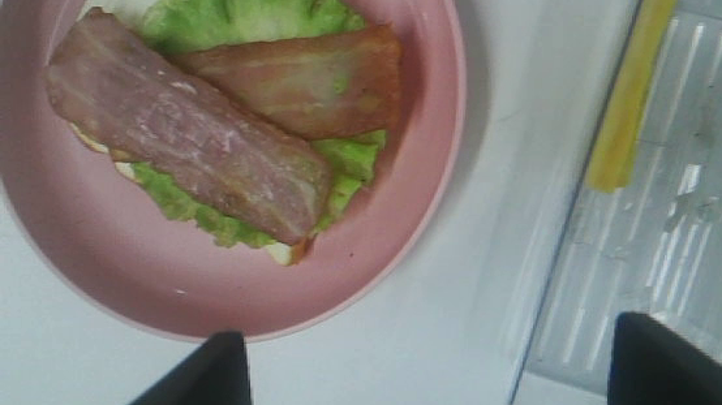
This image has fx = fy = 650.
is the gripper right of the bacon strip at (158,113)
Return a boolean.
true

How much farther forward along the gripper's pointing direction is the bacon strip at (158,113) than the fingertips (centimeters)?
16.6 centimeters

